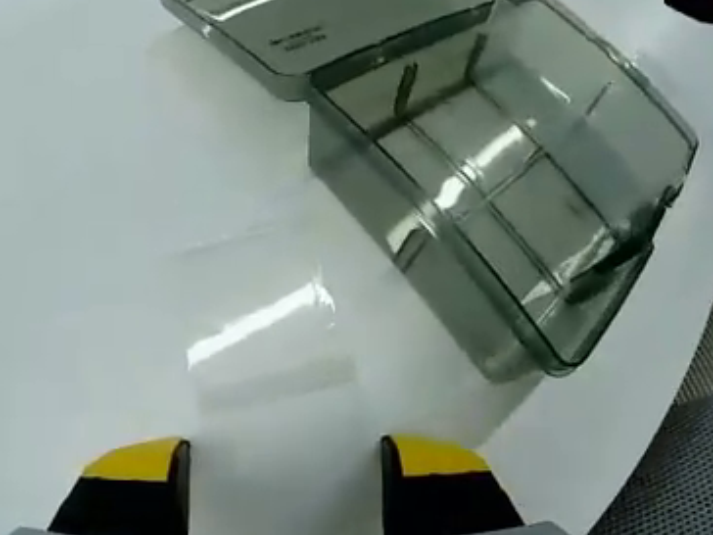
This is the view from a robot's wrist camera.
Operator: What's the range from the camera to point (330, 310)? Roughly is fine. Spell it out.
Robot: Six inches.
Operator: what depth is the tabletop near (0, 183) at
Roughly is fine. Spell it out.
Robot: Five inches.
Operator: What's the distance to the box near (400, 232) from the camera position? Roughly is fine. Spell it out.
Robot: Five inches.
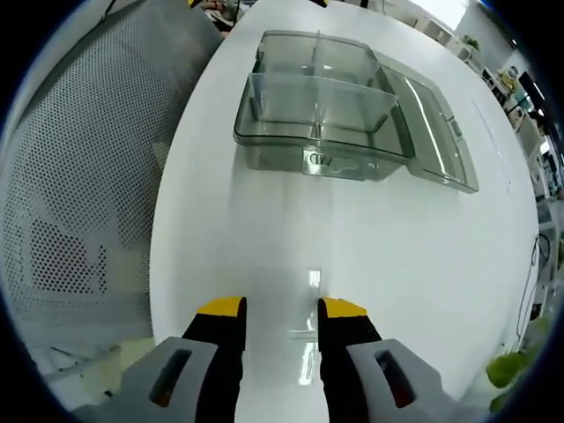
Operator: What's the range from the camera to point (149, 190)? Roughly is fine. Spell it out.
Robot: Six inches.
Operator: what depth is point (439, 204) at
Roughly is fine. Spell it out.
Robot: Five inches.
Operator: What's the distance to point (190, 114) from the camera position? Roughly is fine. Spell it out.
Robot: Six inches.
